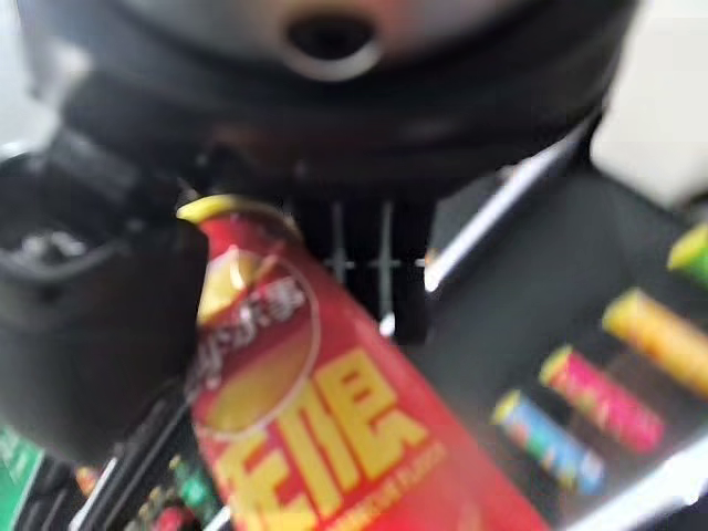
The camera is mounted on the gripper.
From this vantage point, how far off is the spot at pixel (229, 444) (cm)? Reply in plain English.
The camera's distance to the spot at pixel (229, 444) comes out to 6.6 centimetres.
From this vantage point, how far off is the spot at pixel (499, 157) (cm)? Reply in plain English.
The camera's distance to the spot at pixel (499, 157) comes out to 6.0 centimetres.
From this vantage point, how far off is the spot at pixel (82, 459) (cm)? Reply in plain English.
The camera's distance to the spot at pixel (82, 459) comes out to 6.7 centimetres.
From this vantage point, how far off is the spot at pixel (321, 329) (cm)? Reply in plain English.
The camera's distance to the spot at pixel (321, 329) comes out to 7.1 centimetres.
From this vantage point, how far off is the spot at pixel (302, 125) (cm)? Reply in plain English.
The camera's distance to the spot at pixel (302, 125) comes out to 5.2 centimetres.
